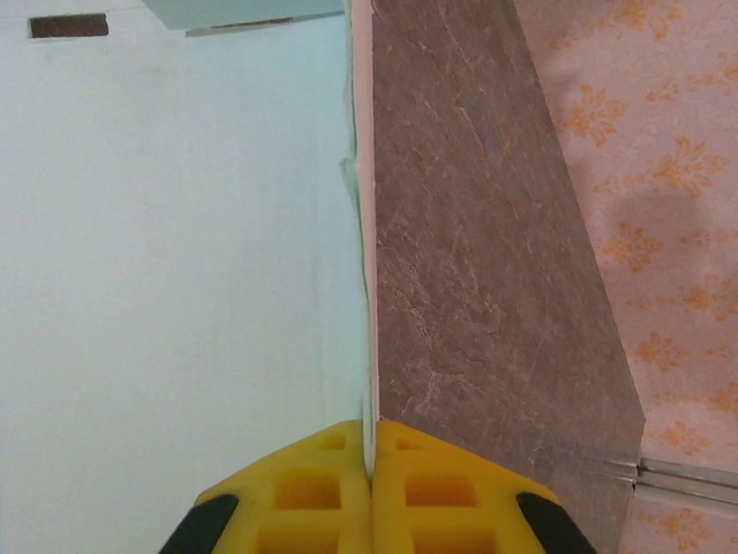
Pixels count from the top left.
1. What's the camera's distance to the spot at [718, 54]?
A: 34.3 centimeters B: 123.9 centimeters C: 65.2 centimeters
A
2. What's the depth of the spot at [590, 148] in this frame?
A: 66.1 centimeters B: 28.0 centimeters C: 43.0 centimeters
C
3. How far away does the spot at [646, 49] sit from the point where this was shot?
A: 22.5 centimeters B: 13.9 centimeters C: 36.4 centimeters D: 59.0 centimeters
C
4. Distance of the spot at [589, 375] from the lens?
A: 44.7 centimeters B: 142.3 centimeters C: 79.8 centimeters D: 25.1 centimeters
A
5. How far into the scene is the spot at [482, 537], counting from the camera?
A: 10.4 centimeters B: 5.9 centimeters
B
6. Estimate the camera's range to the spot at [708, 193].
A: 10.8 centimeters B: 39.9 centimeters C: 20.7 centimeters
B
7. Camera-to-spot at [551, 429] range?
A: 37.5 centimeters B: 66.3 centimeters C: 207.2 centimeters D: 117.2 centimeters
A
